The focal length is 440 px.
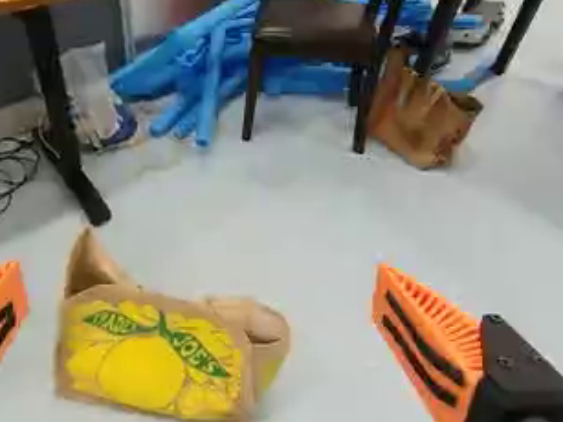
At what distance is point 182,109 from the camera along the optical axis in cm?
175.1

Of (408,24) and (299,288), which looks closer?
(299,288)

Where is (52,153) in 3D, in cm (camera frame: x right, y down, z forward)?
(-82.8, -20.7, 146.4)

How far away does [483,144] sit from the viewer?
1903 millimetres

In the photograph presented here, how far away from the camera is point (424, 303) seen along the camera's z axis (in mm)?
162

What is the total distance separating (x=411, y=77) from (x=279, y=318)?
1136mm

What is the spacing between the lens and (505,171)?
1.780m

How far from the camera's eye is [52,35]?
3.244 feet

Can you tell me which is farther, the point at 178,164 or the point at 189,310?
the point at 178,164

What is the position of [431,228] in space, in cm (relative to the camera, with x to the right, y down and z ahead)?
(46.0, 5.1, 150.5)

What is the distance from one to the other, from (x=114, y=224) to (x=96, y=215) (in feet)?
0.209

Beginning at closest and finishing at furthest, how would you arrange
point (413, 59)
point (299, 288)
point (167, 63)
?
1. point (299, 288)
2. point (167, 63)
3. point (413, 59)

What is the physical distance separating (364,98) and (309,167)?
31.3 cm

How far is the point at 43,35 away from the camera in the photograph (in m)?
0.979

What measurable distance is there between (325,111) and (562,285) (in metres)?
1.032

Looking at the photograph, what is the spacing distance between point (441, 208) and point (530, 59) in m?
1.504

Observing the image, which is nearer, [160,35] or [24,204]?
[24,204]

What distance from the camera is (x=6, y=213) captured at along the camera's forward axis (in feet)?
4.212

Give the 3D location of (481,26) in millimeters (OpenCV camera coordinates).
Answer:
(1070, -1013, 2570)

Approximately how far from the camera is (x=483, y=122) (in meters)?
2.034

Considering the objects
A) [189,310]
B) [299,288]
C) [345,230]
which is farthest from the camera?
[345,230]

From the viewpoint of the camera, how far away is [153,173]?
151.1 centimetres

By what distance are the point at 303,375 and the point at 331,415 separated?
0.329 feet
